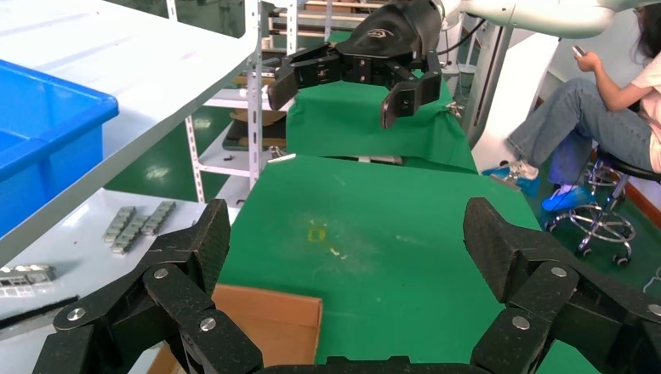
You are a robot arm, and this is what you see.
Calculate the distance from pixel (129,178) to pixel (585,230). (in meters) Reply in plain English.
I get 2.644 meters.
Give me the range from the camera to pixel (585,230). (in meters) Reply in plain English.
I'd estimate 2.036 meters.
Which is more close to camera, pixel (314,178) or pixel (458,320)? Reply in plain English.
It's pixel (458,320).
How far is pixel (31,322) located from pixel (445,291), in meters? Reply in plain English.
Approximately 0.687 meters.
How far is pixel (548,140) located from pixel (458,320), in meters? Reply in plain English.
I get 1.573 meters.
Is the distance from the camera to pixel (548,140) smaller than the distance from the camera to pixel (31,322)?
No
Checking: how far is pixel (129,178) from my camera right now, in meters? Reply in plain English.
Looks like 2.231 meters.
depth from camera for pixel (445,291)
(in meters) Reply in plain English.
Its depth is about 0.600 meters.
